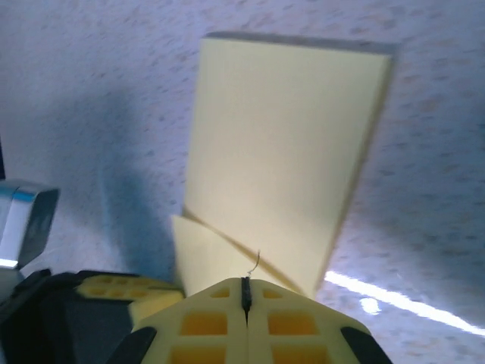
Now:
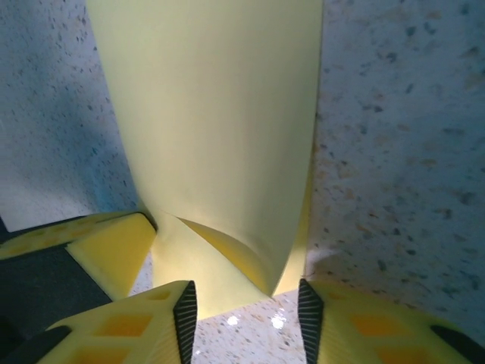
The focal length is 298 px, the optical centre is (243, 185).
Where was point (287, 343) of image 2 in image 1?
hidden
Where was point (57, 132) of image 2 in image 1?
[118, 129]
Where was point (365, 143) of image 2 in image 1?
[376, 193]
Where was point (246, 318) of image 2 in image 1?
hidden
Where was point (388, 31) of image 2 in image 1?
[403, 131]
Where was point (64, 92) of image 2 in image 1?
[140, 101]
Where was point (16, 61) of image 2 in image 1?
[101, 67]
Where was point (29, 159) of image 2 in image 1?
[74, 145]
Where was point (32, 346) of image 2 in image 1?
on the gripper
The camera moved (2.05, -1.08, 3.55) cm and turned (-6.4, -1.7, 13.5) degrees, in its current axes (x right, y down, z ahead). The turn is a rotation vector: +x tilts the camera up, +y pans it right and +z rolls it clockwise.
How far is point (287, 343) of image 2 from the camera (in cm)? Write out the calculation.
Same point in image 1: hidden, so can't triangulate
Depth by eye ~ 11.6 cm
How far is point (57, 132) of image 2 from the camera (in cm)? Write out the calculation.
Same point in image 1: (118, 129)
Lens distortion: small
Corrected for the turn = (118, 129) rotated by (6.4, 1.7, -13.5) degrees = (112, 125)
Shift in x = 112 - 57 = 55 px
Pixels from centre = 112 - 243 = -131 px
Depth = (focal length * move right - pixels from centre * move ahead) / shift = (298 * 2.05 - (-131) * 3.55) / 55 = (610.9 - (-465.05)) / 55 = 1075.95 / 55 = 19.6 cm
